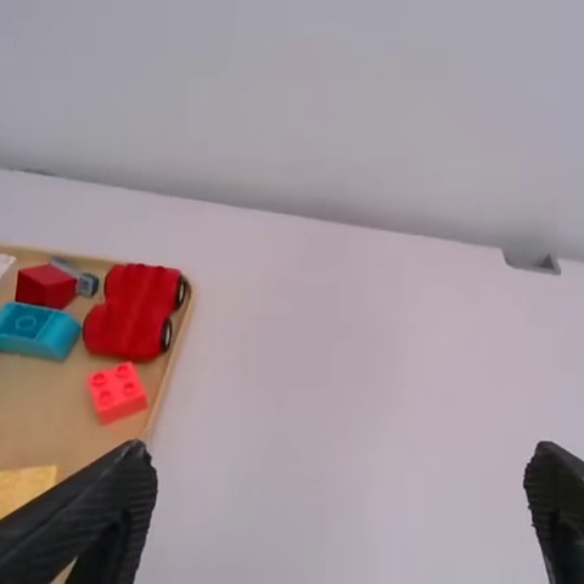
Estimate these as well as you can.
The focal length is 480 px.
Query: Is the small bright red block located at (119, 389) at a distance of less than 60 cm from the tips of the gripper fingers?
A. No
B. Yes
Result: B.
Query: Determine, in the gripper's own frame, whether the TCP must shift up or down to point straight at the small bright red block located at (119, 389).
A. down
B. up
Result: A.
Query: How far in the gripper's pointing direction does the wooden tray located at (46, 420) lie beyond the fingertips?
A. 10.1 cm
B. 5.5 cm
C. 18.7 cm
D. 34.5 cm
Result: C.
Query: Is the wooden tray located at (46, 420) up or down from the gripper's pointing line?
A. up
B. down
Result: B.
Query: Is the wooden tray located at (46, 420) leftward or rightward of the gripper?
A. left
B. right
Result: A.
